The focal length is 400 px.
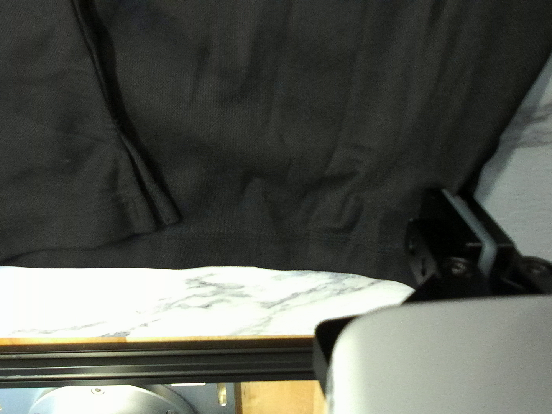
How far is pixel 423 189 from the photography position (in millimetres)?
205

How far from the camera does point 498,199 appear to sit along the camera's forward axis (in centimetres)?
22.4

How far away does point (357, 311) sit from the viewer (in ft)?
0.862

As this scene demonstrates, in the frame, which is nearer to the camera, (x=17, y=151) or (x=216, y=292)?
(x=17, y=151)

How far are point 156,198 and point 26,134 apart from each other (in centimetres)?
6.7

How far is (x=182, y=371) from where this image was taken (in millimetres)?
279

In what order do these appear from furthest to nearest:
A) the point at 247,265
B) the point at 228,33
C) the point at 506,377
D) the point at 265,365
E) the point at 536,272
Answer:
the point at 265,365
the point at 247,265
the point at 228,33
the point at 536,272
the point at 506,377

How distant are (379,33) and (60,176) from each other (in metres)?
0.168

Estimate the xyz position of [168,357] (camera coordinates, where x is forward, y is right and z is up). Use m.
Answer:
(0.277, -0.074, -0.103)

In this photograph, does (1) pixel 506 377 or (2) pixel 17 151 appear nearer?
(1) pixel 506 377

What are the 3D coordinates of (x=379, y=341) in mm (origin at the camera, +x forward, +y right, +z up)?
(73, 19, -24)

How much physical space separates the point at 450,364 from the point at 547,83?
0.182m

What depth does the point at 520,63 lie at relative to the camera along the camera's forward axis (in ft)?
0.590

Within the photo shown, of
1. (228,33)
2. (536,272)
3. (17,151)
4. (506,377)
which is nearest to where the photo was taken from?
(506,377)

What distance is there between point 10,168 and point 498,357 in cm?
22.1

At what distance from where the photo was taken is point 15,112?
0.190 meters

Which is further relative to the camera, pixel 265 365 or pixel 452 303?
pixel 265 365

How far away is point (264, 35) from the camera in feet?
0.584

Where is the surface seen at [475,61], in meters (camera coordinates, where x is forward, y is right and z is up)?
(0.179, 0.089, 0.064)

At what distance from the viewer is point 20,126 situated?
7.59 inches

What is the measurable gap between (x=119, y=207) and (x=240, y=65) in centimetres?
9.5

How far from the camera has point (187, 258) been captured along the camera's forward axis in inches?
9.17

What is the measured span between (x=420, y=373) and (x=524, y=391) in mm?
15
